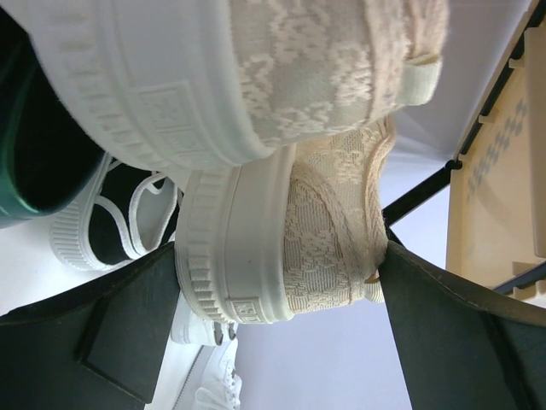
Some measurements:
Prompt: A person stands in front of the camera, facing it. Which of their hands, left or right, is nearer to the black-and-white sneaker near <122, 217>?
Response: Right

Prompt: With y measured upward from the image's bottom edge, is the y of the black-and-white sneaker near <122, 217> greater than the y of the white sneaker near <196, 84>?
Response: No

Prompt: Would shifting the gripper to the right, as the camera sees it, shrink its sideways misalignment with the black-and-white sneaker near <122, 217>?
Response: No

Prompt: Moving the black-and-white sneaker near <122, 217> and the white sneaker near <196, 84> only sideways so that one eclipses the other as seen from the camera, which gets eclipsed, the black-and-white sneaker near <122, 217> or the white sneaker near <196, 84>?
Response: The black-and-white sneaker

